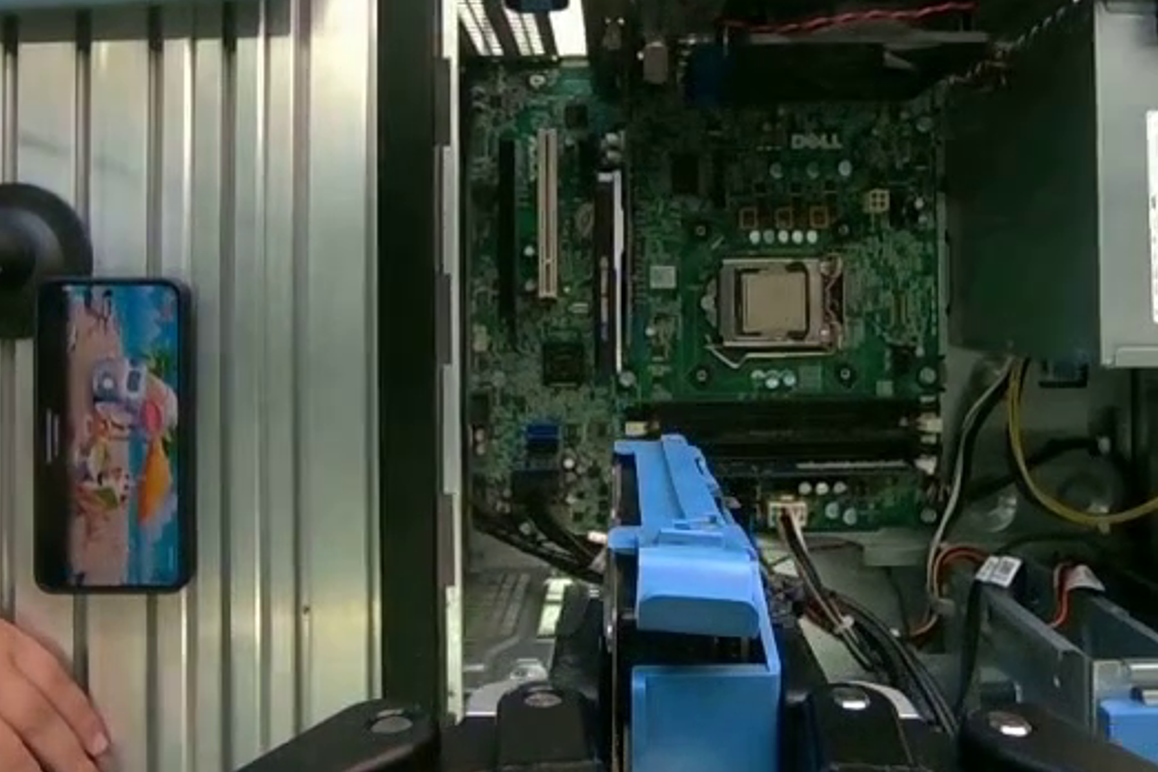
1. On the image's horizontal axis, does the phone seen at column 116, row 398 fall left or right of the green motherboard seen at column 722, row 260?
left
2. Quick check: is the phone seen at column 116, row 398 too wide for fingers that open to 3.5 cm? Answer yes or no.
yes
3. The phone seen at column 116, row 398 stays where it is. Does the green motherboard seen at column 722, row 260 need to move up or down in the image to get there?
down
